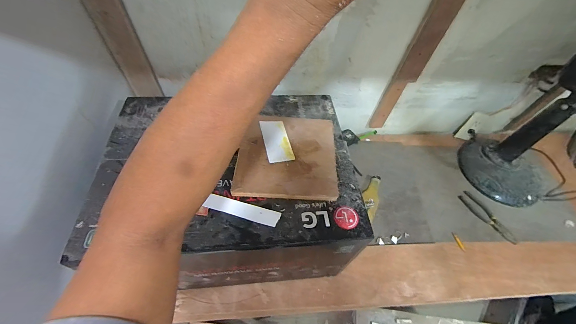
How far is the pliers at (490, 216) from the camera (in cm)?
87.5
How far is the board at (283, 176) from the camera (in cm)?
55.9
